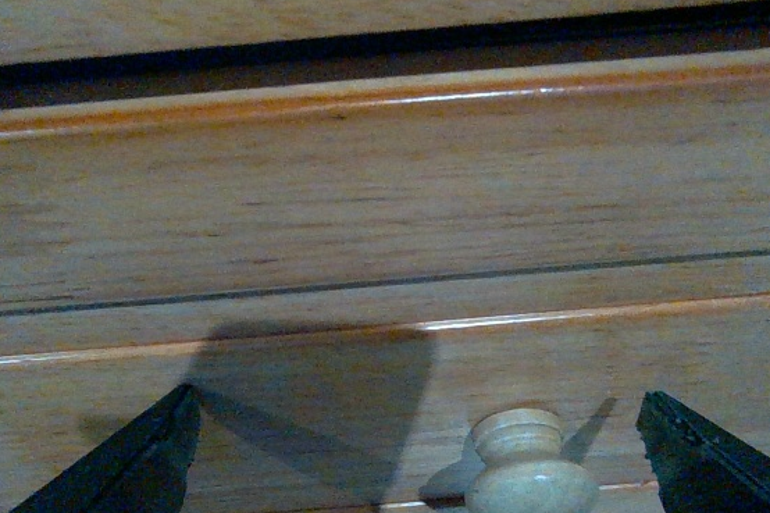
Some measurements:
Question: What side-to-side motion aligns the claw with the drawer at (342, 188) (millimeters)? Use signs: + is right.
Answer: -12

